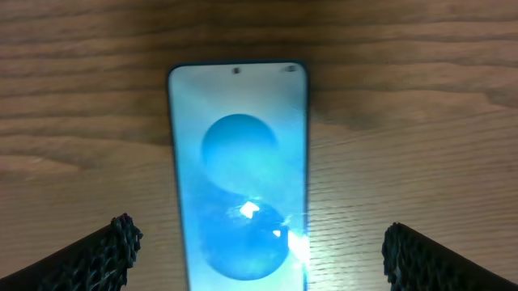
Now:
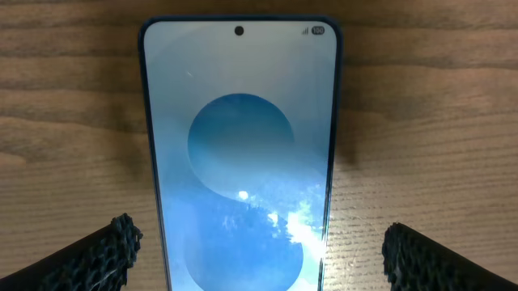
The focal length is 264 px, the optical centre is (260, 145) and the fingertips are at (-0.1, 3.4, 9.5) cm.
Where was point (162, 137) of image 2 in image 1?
[183, 148]
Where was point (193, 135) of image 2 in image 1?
[205, 145]
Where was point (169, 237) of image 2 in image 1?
[188, 225]
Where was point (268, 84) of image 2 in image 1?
[258, 106]
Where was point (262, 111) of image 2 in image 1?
[254, 126]
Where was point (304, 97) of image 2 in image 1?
[284, 115]
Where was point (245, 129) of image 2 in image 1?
[243, 140]
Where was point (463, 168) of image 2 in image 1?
[411, 165]
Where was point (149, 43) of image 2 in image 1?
[173, 81]
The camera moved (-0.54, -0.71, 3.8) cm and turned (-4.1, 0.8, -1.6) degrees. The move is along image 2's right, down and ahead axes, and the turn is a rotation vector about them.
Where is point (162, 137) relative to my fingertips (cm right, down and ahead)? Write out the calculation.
Match in image 1: (183, 148)
Lens distortion: small
With the camera's turn undone = (183, 148) rotated by (4.1, -0.8, 1.6) degrees = (179, 127)
Parallax in x = 179 - 162 = 17 px
Pixels from centre = 179 - 260 = -81 px
Depth = (focal length * move right - pixels from centre * move ahead) / parallax = (264 * (-0.54) - (-81) * 3.8) / 17 = (-142.56 - (-307.8)) / 17 = 165.24 / 17 = 9.7 cm
Right of the camera = (x - centre x) * depth / focal length = (162 - 260) * 9.7 / 264 = -3.6 cm
Down from the camera = (y - centre y) * depth / focal length = (137 - 145) * 9.7 / 264 = -0.3 cm
From the fingertips = (right, down, depth) - fingertips = (-3.6, -0.3, 9.7) - (-0.1, 3.4, 9.5) = (-3.5, -3.7, 0.2) cm
Would the fingertips close on that exact spot? no
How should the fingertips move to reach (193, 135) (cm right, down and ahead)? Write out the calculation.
Match in image 1: (205, 145)
Lens distortion: small
With the camera's turn undone = (205, 145) rotated by (4.1, -0.8, 1.6) degrees = (201, 124)
Parallax in y = 124 - 135 = -11 px
Pixels from centre = 124 - 145 = -21 px
Depth = (focal length * move down - pixels from centre * move ahead) / parallax = (264 * (-0.71) - (-21) * 3.8) / (-11) = (-187.44 - (-79.8)) / (-11) = -107.64 / (-11) = 9.8 cm
Right of the camera = (x - centre x) * depth / focal length = (193 - 260) * 9.8 / 264 = -2.5 cm
Down from the camera = (y - centre y) * depth / focal length = (135 - 145) * 9.8 / 264 = -0.4 cm
From the fingertips = (right, down, depth) - fingertips = (-2.5, -0.4, 9.8) - (-0.1, 3.4, 9.5) = (-2.4, -3.8, 0.3) cm
Would the fingertips close on that exact spot? no
